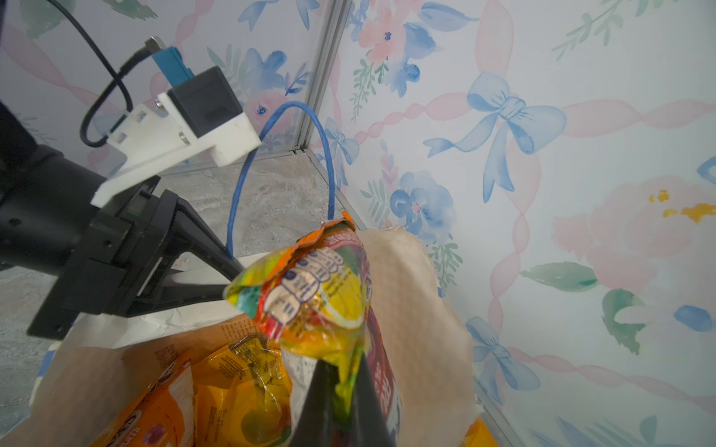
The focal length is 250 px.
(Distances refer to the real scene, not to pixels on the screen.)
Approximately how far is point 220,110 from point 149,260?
0.08 metres

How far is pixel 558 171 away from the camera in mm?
356

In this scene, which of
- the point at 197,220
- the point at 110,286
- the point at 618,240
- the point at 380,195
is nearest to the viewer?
the point at 110,286

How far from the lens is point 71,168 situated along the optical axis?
0.14 m

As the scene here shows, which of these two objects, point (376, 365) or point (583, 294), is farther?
point (583, 294)

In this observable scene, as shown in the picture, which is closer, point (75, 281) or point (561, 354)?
point (75, 281)

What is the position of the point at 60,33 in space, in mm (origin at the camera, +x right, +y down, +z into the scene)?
(-381, -246, 343)

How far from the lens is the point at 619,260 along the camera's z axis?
33.3 centimetres

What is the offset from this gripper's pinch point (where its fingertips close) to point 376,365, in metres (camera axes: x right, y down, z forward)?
(0.016, 0.003, 0.006)

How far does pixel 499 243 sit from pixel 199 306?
46.1 cm

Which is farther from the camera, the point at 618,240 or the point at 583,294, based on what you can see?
the point at 583,294

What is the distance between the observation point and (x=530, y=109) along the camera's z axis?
36.1cm

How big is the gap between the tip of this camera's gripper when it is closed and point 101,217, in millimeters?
120

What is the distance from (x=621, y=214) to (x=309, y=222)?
51.1 cm

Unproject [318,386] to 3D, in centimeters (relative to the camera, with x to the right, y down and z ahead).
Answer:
(-0.5, 4.0, 6.6)

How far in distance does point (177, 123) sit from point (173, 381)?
23.3 cm

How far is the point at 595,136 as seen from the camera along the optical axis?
0.32m

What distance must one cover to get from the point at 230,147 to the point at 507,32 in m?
0.43

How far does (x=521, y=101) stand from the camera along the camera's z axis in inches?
14.45

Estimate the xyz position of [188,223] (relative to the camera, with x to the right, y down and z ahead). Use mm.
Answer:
(-98, 0, 164)

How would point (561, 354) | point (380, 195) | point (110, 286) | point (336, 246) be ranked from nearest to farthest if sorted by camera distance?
point (336, 246)
point (110, 286)
point (561, 354)
point (380, 195)

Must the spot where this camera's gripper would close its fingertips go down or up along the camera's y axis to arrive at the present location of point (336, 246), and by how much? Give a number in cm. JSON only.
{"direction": "up", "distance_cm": 4.2}

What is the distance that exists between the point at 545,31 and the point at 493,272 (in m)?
0.35

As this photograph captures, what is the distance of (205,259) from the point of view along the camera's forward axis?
6.74 inches

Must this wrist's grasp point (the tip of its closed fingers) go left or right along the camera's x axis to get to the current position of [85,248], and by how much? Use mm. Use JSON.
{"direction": "left", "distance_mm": 112}

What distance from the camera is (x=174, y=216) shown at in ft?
0.51

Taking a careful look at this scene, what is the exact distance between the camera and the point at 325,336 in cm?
7.2
